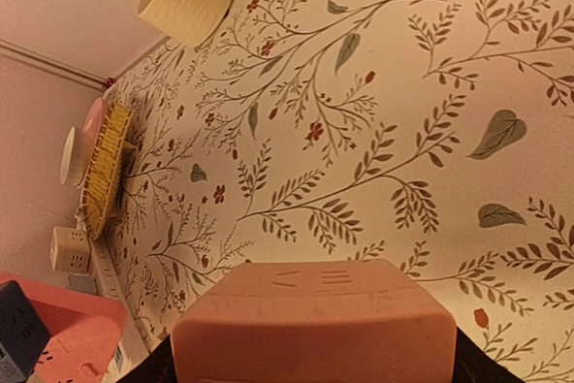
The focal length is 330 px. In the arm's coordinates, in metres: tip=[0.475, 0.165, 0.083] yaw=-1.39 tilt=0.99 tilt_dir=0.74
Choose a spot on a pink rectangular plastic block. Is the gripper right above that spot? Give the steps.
Pink rectangular plastic block: at (315, 318)
Going straight down, the gripper lands at: (316, 320)
Error right in the image: about 0.027 m
Error up in the image: about 0.007 m
Image right, in the arm's axes = (cos(yaw), sin(yaw)) = (cos(-1.39), sin(-1.39)) = (0.180, -0.984)
Image up, in the arm's axes = (-sin(yaw), cos(yaw)) = (0.984, 0.180)
Move = error right * image right + error up * image up = 0.027 * (0.180, -0.984) + 0.007 * (0.984, 0.180) = (0.012, -0.025) m
New position = tip + move = (0.475, 0.165) + (0.012, -0.025) = (0.487, 0.140) m
Distance to move = sqrt(0.012^2 + (-0.025)^2) = 0.028 m
Lined up (within 0.02 m)? 0.028 >= 0.02, so no
